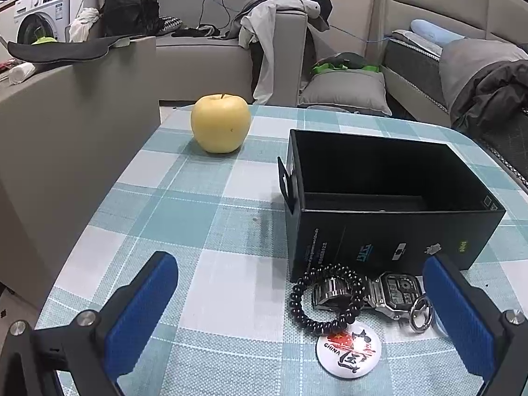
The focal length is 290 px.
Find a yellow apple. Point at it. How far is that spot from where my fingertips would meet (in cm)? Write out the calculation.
Where the fingertips would meet: pixel (298, 251), depth: about 13.1 cm
Yellow apple: pixel (220, 122), depth: about 31.8 cm
Forward = object depth - fingertip depth = 31.8 - 13.1 = 18.7 cm
Right of the fingertips: about -9.0 cm
Down from the fingertips: about -9.6 cm
Total distance = sqrt(forward^2 + right^2 + down^2) = sqrt(18.7^2 + (-9.0)^2 + (-9.6)^2) = 22.9 cm
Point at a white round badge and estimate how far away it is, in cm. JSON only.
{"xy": [350, 346], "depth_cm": 16.1}
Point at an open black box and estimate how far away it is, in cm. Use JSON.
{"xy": [393, 203], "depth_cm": 30.6}
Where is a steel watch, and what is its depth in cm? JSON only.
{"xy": [388, 292], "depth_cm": 19.0}
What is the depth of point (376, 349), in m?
0.159
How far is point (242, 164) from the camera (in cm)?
34.2
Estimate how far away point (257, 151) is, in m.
0.374
